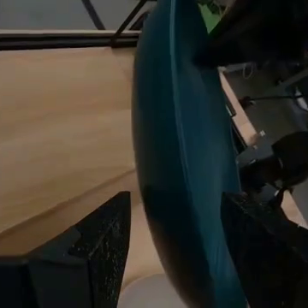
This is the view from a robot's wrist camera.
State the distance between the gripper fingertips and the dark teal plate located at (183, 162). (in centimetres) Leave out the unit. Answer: 1.7
